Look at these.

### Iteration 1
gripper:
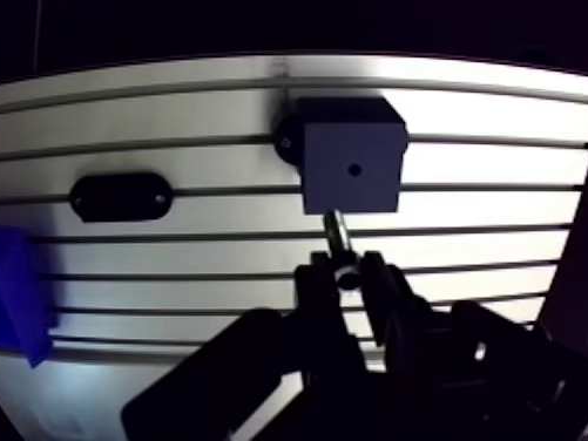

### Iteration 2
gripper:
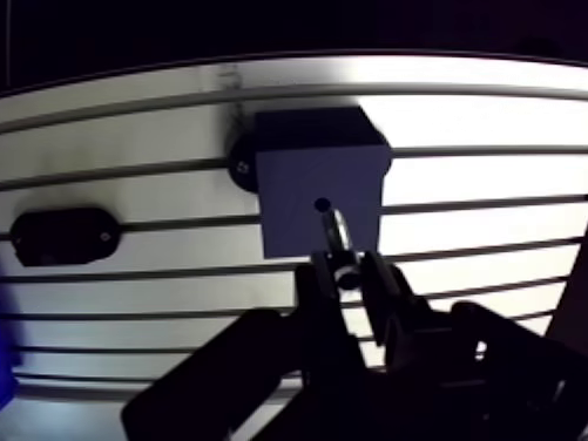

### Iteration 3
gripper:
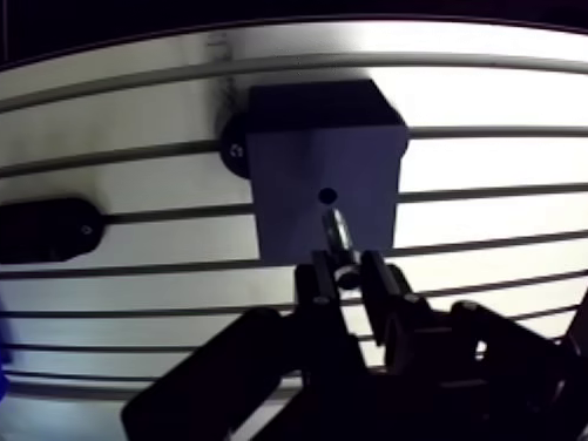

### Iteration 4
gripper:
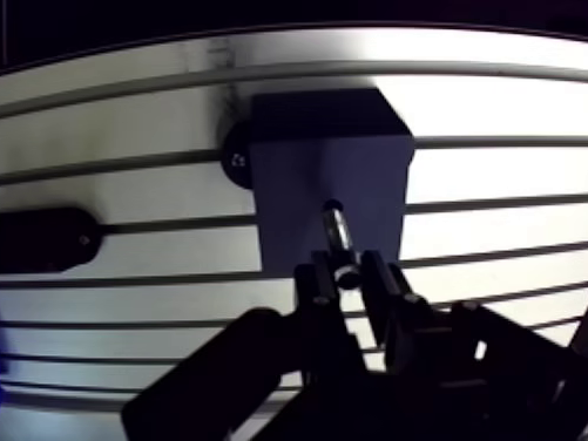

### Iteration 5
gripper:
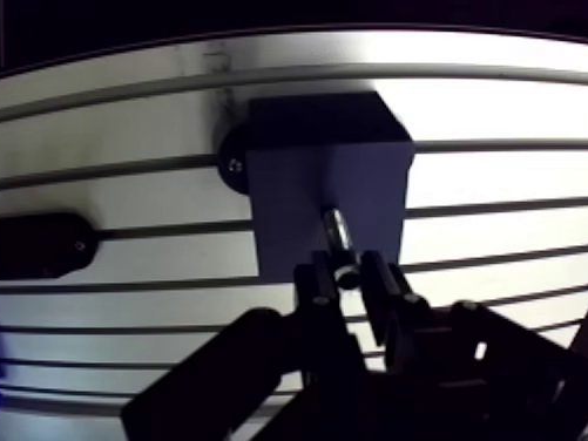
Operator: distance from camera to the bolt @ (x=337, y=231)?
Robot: about 19.2 centimeters
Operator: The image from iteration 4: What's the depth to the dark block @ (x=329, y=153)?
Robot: about 20.1 centimeters
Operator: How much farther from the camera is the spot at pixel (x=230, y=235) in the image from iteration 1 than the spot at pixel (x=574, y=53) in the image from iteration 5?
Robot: 20.6 centimeters
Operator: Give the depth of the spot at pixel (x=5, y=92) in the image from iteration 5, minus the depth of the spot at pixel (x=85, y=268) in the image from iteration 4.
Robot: -9.0 centimeters
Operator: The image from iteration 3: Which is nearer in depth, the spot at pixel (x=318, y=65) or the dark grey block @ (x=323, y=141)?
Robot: the dark grey block @ (x=323, y=141)
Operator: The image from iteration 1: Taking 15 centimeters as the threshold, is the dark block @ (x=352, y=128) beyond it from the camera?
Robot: yes
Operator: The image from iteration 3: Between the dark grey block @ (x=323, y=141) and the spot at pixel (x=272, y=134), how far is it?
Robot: about 2.4 centimeters
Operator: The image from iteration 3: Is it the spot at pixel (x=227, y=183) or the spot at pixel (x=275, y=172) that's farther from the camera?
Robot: the spot at pixel (x=227, y=183)
